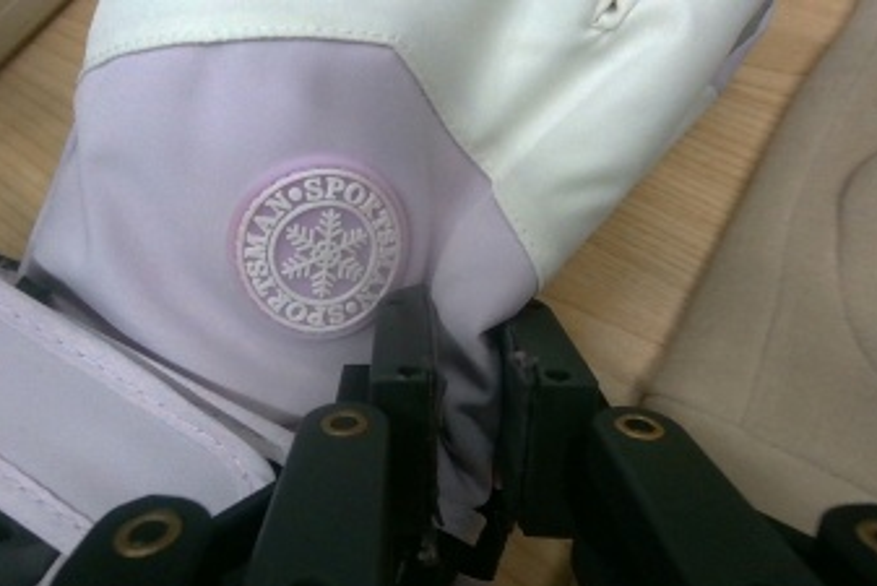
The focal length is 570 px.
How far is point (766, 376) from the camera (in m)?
0.12
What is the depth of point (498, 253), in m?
0.09
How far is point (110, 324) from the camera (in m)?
0.09
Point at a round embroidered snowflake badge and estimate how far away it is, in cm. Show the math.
Pixel: (321, 227)
Endpoints: (268, 311), (371, 180)
Size in the image = sqrt((371 - 268)**2 + (311 - 180)**2) = 167 px
Actual size ~ 2.6 cm
Distance from the camera = focal length * actual size / size in the image = 570 * 2.6 / 167 = 8.9 cm
